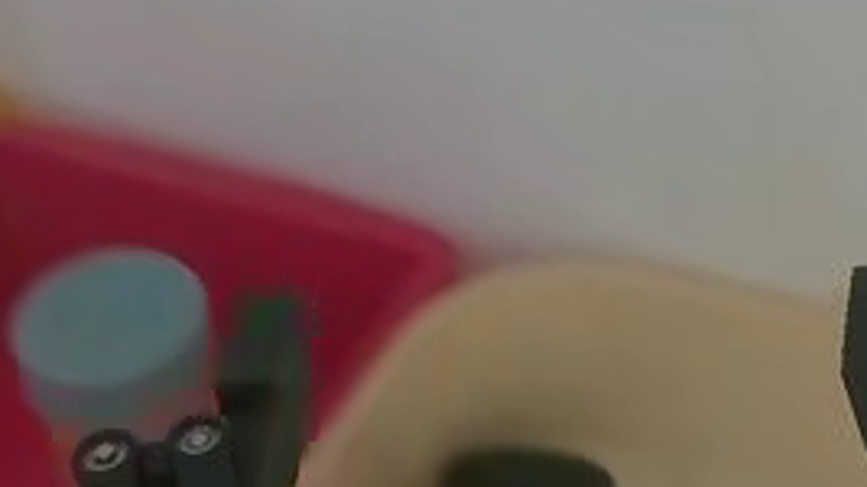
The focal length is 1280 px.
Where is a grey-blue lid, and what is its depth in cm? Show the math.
Pixel: (112, 329)
Endpoints: (22, 367), (206, 306)
Size in the image = √((206 - 22)² + (367 - 306)²) = 194 px
Actual size ≈ 4.8 cm
Depth = focal length × actual size / size in the image = 1280 × 4.8 / 194 = 31.7 cm
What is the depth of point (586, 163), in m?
0.370
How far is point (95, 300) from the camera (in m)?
0.339
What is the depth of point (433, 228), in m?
0.391
